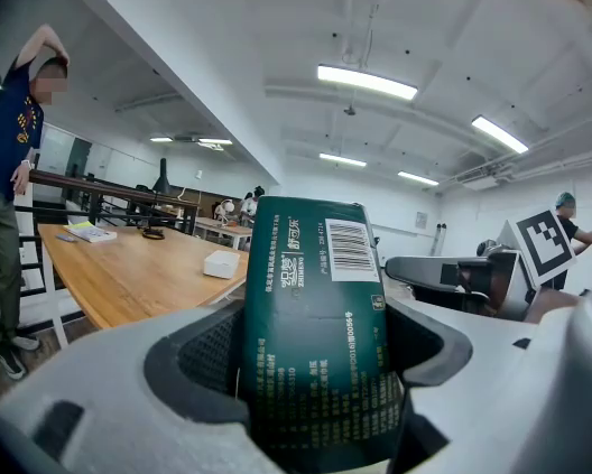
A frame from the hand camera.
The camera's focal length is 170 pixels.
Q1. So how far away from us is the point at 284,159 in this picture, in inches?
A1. around 201.9 inches

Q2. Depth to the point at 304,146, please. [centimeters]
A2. around 450.4 centimeters

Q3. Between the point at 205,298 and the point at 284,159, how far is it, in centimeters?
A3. around 534.0 centimeters

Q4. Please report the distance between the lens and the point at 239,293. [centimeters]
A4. around 218.7 centimeters

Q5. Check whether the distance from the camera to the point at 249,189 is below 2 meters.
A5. no

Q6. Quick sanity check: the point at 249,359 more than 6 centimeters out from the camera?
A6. yes

